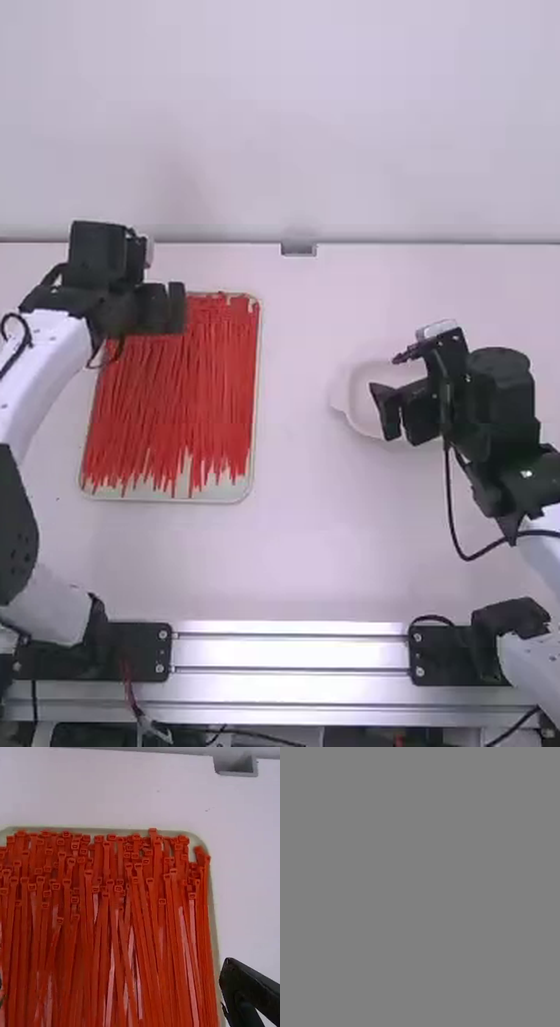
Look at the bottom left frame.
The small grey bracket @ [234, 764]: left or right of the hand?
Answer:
Right, that's it.
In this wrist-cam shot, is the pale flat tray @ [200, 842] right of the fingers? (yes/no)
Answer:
Yes
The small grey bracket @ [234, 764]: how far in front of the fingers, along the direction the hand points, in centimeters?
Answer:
That'd be 31.5 cm.
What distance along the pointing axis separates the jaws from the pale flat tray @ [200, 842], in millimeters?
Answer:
Approximately 210 mm.
